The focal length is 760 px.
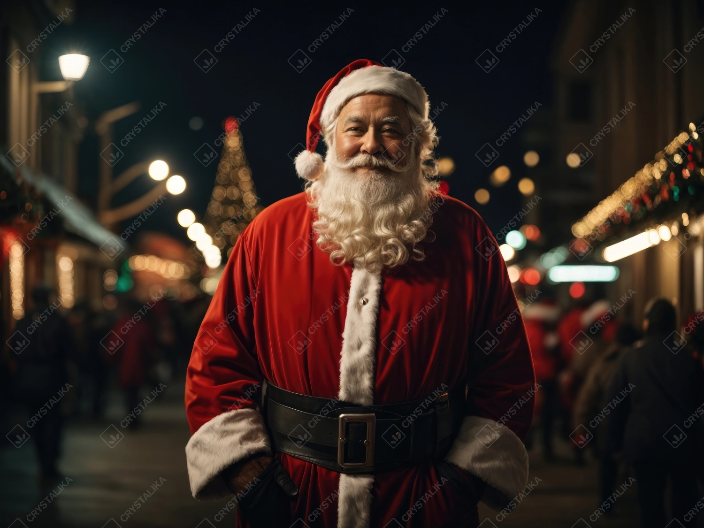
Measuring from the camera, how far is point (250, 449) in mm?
2773

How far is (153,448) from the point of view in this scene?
1041cm

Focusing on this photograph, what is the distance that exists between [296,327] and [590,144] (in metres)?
27.2

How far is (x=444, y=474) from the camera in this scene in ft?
9.09

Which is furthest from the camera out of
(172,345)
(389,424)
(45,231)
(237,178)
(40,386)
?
(237,178)

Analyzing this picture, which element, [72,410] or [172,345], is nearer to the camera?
[72,410]

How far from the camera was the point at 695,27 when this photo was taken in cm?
1284

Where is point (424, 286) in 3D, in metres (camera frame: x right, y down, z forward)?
(0.27, 0.09, 2.86)

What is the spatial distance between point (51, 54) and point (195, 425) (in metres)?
18.3

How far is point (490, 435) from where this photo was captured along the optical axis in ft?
9.43

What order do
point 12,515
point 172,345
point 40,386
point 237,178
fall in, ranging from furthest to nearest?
point 237,178, point 172,345, point 40,386, point 12,515

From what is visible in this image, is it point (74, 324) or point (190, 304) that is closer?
point (74, 324)

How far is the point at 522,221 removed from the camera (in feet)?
202

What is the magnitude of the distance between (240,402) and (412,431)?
659mm

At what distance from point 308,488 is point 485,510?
5091mm

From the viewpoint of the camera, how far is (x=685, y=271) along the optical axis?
42.2 ft

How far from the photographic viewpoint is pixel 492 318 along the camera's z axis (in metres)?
2.96

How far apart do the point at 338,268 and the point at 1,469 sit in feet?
25.1

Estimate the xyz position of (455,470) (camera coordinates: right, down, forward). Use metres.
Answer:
(0.38, 0.76, 2.79)

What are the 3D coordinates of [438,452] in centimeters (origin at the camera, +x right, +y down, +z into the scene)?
(32, 70, 282)

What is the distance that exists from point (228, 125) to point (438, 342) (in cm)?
3302

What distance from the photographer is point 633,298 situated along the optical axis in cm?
1827

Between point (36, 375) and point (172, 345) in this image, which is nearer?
point (36, 375)
